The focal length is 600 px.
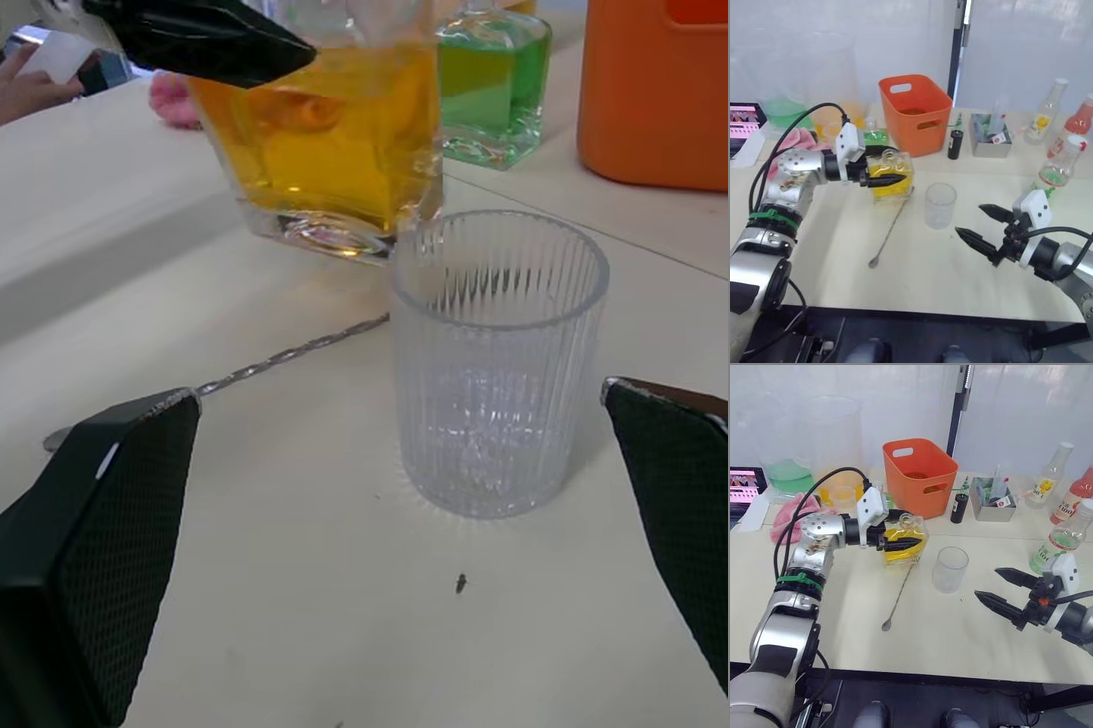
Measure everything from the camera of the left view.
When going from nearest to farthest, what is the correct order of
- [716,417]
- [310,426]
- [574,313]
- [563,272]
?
1. [716,417]
2. [574,313]
3. [563,272]
4. [310,426]

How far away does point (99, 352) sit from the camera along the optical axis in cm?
31.2

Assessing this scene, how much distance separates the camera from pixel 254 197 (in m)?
0.283

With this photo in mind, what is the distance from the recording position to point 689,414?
7.9 cm

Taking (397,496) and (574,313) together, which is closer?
(574,313)

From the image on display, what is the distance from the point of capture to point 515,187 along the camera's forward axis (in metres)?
0.412

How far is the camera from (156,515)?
80 millimetres

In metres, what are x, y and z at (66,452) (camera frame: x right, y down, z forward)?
(-0.036, 0.011, 0.071)

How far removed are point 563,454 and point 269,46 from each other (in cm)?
17.5

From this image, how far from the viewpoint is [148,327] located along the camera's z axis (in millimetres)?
325

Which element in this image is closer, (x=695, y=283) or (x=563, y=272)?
(x=563, y=272)

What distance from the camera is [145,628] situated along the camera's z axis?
7.5cm

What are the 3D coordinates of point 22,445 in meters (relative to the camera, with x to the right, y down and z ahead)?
(-0.156, 0.037, 0.266)

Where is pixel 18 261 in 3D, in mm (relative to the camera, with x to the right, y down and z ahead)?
(-231, -68, 389)

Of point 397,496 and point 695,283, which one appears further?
point 695,283

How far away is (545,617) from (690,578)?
125 mm

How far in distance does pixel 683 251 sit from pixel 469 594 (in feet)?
0.793

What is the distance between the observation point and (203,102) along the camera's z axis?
250 millimetres

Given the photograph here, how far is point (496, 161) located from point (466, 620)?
33.1cm

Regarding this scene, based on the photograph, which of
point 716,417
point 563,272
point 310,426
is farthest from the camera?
point 310,426

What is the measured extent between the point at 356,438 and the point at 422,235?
0.095 meters

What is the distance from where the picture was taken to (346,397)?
0.890ft

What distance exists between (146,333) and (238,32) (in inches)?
6.75
